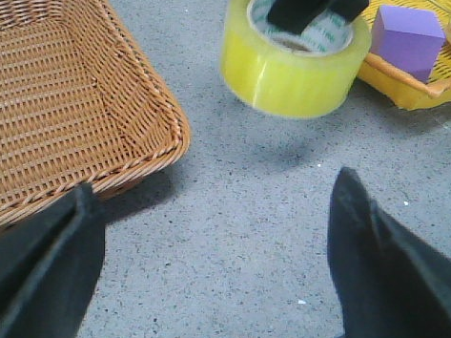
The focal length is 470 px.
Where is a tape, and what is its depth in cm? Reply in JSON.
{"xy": [285, 74], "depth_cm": 31.9}
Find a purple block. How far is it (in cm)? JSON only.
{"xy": [408, 34], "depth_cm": 47.1}
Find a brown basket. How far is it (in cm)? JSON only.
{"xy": [46, 101], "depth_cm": 45.4}
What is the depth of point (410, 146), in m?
0.462
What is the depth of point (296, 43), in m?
0.400
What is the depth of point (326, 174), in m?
0.429
